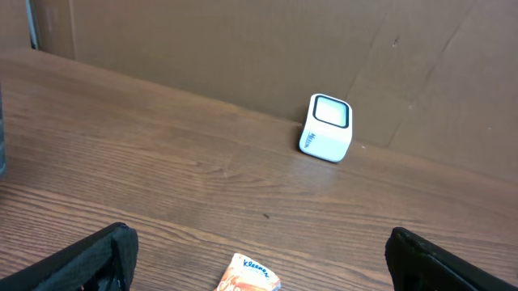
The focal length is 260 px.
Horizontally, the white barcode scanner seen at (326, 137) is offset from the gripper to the right.
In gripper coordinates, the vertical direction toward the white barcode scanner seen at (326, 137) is down.
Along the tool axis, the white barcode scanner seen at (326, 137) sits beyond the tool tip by 37.1 cm.
